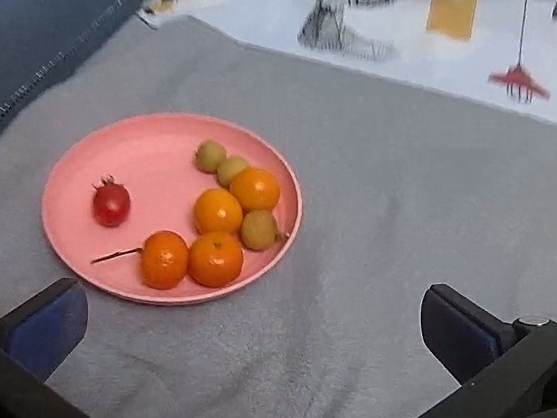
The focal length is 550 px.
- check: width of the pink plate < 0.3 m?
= yes
